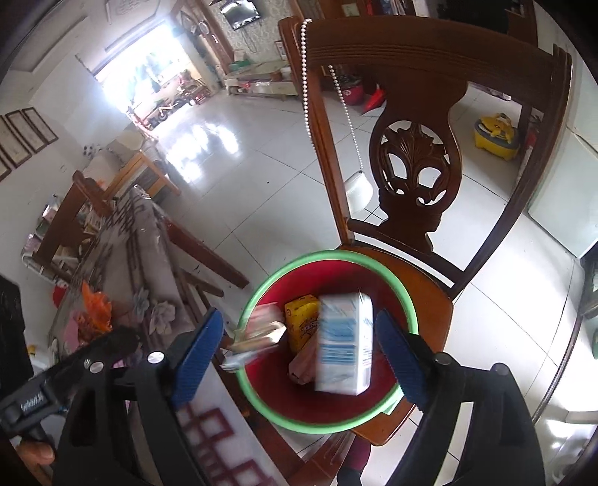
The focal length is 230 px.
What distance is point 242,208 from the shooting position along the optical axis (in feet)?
4.888

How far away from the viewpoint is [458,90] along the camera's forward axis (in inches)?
7.07

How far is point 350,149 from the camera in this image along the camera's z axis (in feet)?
4.706

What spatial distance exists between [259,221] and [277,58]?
2.359 m

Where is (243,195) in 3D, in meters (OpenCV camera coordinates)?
(-0.397, -0.398, 1.558)

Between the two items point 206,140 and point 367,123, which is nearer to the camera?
point 367,123

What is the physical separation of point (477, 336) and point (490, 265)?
0.332m

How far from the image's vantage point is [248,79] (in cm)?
236.8

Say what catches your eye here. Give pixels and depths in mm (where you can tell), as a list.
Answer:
- blurred white-and-blue carton (344, 351): 259 mm
- bead string (304, 74)
- carved wooden chair (415, 168): 321 mm
- brown pack (303, 365)
- yellow packet (301, 322): 375 mm
- blurred silver wrapper (258, 333)

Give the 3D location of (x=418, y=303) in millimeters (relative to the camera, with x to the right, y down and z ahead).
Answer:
(282, 120, 483)

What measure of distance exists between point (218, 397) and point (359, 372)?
0.171 metres

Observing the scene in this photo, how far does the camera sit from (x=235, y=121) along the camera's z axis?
2375 millimetres

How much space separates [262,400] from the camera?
0.243m

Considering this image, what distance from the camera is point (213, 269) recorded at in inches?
38.13

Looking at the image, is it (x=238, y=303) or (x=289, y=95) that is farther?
(x=289, y=95)

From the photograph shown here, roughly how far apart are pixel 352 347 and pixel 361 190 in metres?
0.427

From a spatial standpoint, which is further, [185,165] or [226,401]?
[185,165]

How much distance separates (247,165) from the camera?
1742mm
